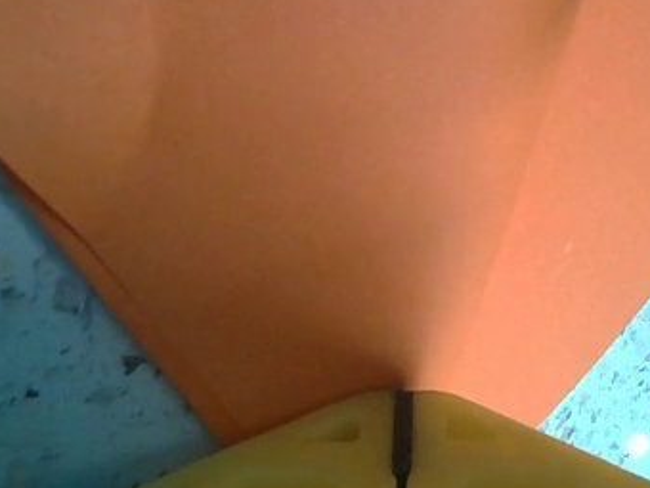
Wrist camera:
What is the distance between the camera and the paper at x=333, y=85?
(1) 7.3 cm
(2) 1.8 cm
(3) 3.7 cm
1
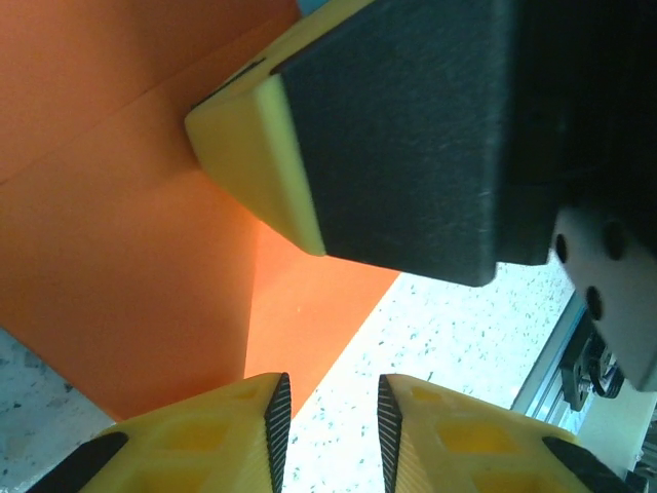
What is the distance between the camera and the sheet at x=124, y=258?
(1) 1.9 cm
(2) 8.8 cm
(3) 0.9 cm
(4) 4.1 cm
2
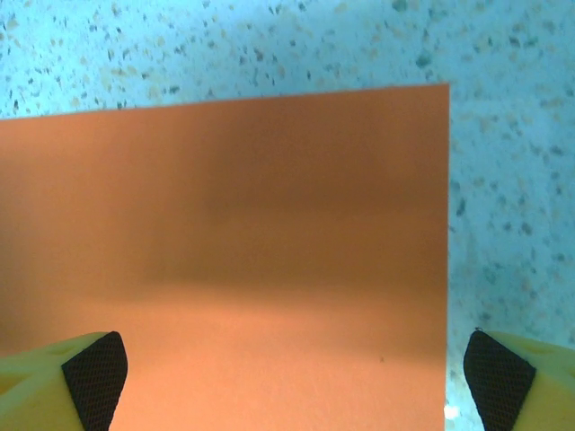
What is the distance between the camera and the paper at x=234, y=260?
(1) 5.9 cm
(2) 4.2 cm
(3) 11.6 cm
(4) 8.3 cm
3
